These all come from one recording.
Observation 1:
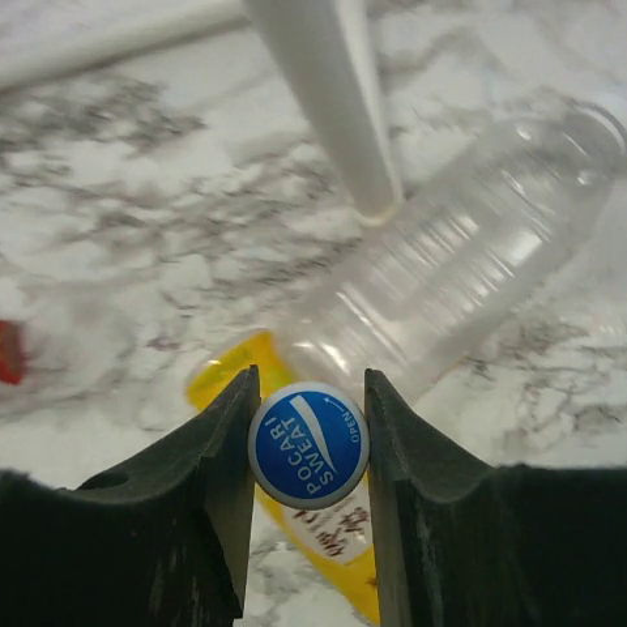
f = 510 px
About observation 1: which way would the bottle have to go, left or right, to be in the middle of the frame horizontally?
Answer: Left.
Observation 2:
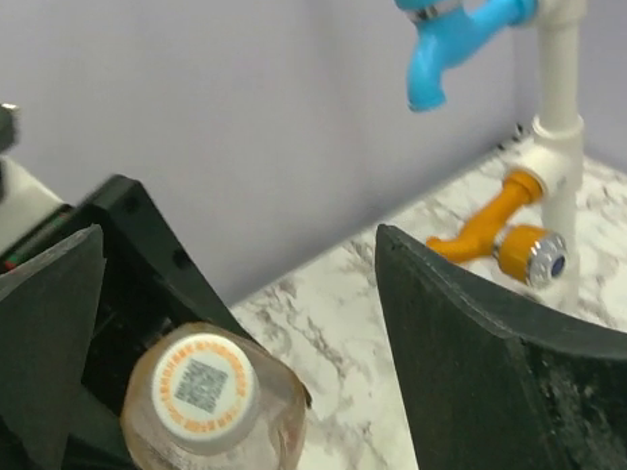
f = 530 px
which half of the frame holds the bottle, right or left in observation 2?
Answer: Left.
